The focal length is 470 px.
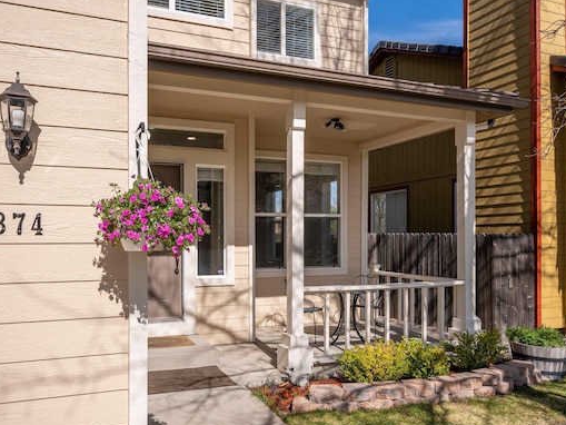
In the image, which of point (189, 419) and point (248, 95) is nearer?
point (189, 419)

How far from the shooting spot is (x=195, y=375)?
4535 mm

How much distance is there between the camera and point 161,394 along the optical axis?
4.01 meters

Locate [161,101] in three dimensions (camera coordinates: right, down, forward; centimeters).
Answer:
(-130, -119, 495)

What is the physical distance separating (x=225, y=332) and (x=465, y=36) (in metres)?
6.59

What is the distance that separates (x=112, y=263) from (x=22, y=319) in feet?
1.71

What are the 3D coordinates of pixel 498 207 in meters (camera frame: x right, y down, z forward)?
(3.43, -0.08, 7.59)

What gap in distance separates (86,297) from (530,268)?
6.22 m

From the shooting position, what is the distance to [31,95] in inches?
93.8

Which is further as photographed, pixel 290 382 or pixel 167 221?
pixel 290 382

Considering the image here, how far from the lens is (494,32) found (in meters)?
7.82

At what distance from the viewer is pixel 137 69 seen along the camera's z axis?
8.58 feet

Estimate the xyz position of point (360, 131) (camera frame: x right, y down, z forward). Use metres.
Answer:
(1.05, -1.10, 6.40)

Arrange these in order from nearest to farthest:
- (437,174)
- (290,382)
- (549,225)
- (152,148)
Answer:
(290,382)
(152,148)
(549,225)
(437,174)

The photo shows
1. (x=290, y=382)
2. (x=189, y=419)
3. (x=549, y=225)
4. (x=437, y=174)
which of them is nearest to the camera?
(x=189, y=419)

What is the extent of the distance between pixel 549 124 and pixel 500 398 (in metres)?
4.45

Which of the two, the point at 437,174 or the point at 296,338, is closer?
the point at 296,338

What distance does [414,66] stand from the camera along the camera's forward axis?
10.5 meters

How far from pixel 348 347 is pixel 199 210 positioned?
290 centimetres

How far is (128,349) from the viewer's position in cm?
255

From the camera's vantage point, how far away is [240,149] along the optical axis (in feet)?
19.7

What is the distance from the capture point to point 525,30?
7.20m

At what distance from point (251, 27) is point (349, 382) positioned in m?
4.60
